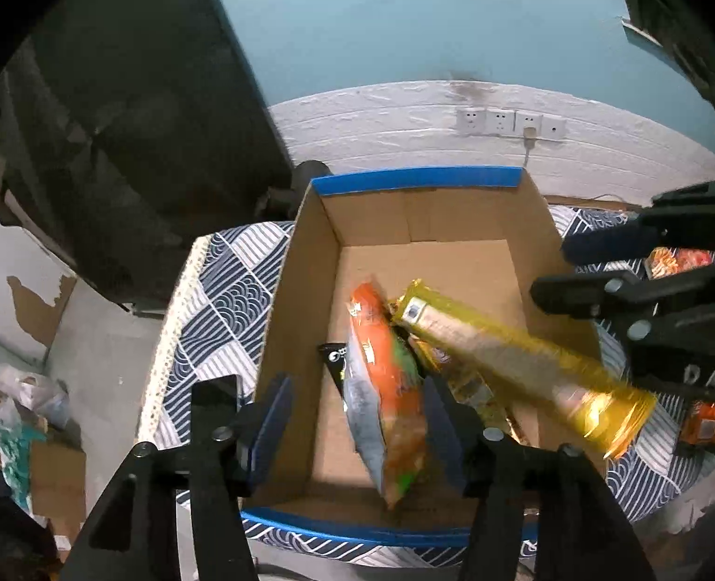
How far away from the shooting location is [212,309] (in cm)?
35.2

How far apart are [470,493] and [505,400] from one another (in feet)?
0.611

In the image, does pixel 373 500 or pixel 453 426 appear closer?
pixel 453 426

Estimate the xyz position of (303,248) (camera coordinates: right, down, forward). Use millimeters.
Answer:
(-49, -38, 258)

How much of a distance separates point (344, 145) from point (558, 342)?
0.756 metres

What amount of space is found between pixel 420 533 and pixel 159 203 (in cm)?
52.6

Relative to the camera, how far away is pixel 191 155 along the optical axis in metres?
0.430

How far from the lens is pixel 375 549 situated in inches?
6.66

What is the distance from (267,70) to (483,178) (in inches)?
25.61

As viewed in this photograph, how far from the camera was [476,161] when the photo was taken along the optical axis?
0.740 m

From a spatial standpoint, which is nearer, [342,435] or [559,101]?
[342,435]

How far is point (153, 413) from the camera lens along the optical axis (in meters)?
0.278

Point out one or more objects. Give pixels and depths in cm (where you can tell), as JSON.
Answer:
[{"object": "cardboard box", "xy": [414, 179], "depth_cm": 26.5}, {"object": "black snack pack", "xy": [335, 358], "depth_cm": 26.4}, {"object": "cloth", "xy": [218, 307], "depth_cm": 35.2}, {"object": "yellow pack", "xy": [521, 358]}]

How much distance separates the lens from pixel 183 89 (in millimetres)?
359

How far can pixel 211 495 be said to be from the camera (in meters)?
0.048

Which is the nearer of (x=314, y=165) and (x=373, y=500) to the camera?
(x=373, y=500)

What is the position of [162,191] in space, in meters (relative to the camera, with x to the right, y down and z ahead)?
(-0.324, -0.170, 0.378)

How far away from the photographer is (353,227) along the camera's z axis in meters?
0.334
